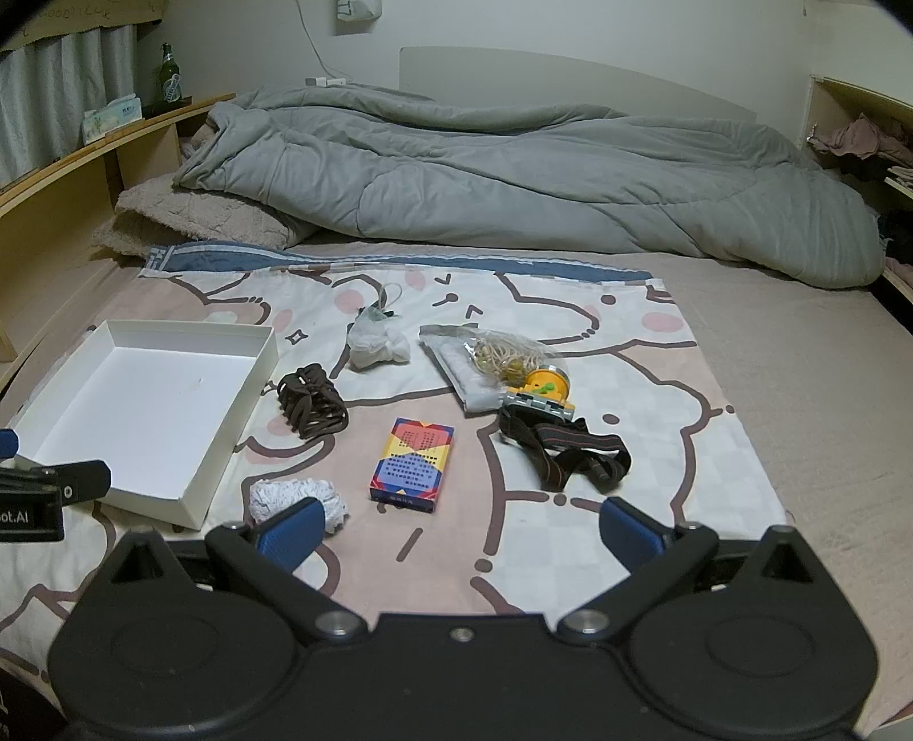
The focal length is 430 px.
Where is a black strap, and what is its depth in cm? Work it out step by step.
Location: (604, 456)
Opposite edges: (554, 489), (568, 422)
Size in pixels = √((568 - 554)² + (489 - 422)²) = 68 px
True size ≈ 6.6 cm
Depth = focal length · true size / size in pixels = 430 · 6.6 / 68 = 41.7 cm
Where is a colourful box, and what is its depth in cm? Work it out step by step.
Location: (410, 469)
Opposite edges: (381, 455), (443, 471)
Size in pixels = √((443 - 381)² + (471 - 455)²) = 64 px
True size ≈ 6.0 cm
Depth = focal length · true size / size in pixels = 430 · 6.0 / 64 = 40.3 cm
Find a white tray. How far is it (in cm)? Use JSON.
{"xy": [157, 399], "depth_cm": 44.1}
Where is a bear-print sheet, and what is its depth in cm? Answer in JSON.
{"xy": [502, 544], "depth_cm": 34.8}
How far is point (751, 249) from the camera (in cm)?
77.0
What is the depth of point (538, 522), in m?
0.36
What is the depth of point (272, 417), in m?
0.44
